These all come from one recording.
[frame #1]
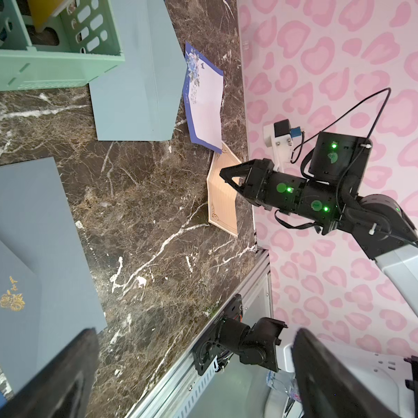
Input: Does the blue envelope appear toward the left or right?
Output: Left.
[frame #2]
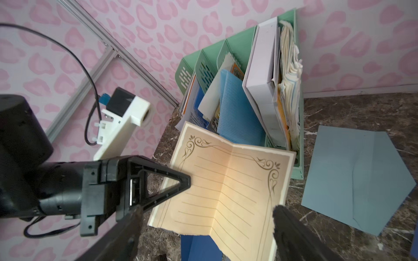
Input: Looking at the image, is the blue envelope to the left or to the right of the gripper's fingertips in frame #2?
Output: Right.
